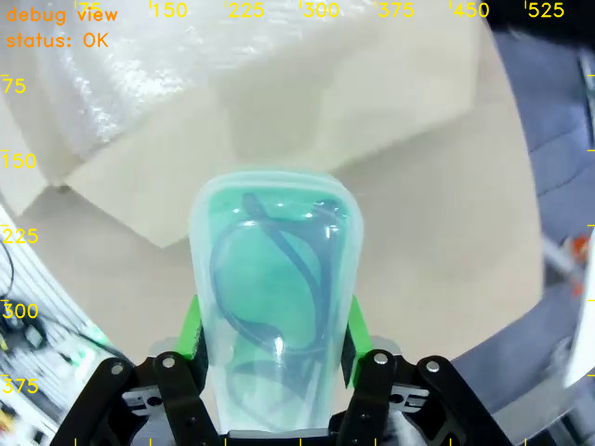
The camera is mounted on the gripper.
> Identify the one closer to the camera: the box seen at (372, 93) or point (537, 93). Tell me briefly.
The box seen at (372, 93) is closer.
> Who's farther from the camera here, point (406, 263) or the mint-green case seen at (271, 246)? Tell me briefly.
Point (406, 263), I'd say.
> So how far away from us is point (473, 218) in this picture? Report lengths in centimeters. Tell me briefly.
The depth is 36.6 centimetres.
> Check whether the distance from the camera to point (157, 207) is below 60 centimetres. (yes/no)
Yes.
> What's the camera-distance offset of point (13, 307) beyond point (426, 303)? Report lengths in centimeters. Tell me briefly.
Estimated 11.0 centimetres.
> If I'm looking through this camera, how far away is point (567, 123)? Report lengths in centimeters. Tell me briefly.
It's 120.3 centimetres away.
